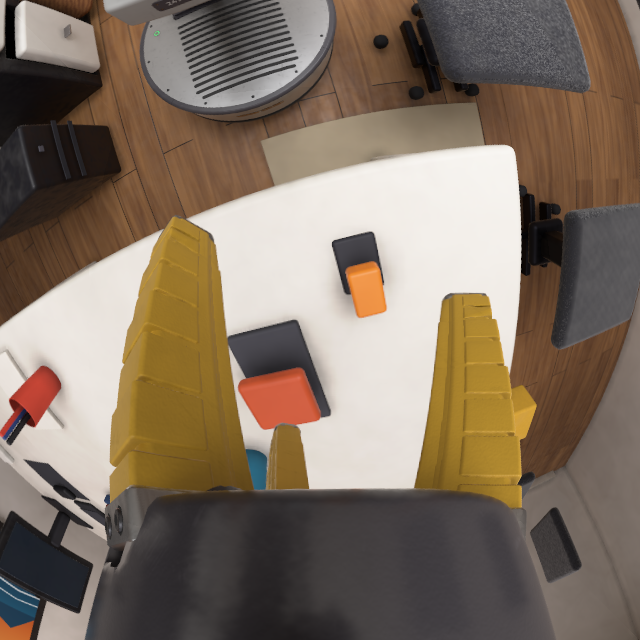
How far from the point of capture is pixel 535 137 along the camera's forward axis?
2.686 ft

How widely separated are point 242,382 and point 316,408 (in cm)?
10.3

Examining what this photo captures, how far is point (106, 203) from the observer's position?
93.2cm

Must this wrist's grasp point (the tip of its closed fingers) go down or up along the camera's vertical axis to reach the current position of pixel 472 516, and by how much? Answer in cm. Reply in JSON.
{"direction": "down", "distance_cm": 1.6}

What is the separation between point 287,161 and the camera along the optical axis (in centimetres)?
90.2

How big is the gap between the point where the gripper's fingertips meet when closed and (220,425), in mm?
84

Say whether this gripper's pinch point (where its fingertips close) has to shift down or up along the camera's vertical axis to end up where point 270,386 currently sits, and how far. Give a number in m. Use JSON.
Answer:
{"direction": "down", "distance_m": 0.073}

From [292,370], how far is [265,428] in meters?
0.11

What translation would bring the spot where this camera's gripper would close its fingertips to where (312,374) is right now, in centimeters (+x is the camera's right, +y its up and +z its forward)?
(-0.8, -6.7, 26.9)

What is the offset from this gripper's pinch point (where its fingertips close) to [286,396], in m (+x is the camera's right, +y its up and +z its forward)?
(-0.039, -0.088, 0.226)

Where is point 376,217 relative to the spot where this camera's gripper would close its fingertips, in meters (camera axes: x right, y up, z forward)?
(0.065, 0.121, 0.174)

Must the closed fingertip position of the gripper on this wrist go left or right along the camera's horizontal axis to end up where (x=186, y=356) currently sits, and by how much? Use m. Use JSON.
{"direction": "left", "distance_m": 0.026}

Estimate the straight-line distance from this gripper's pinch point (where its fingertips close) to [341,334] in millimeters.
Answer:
251

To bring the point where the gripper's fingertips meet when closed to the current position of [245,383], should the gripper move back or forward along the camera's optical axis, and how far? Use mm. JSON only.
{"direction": "forward", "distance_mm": 224}

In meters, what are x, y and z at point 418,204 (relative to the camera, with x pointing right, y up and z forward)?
(0.110, 0.129, 0.301)

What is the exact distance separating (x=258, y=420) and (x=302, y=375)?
3.98 inches

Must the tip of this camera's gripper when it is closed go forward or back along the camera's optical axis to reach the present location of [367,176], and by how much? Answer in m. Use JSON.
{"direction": "forward", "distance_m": 0.151}

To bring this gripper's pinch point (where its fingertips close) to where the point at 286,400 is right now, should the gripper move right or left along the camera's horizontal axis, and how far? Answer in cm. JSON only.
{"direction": "left", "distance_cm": 4.0}

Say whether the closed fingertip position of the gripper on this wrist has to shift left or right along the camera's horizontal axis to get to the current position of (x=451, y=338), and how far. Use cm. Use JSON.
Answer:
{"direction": "right", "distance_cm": 4.9}

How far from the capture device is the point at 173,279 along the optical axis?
7.1 cm
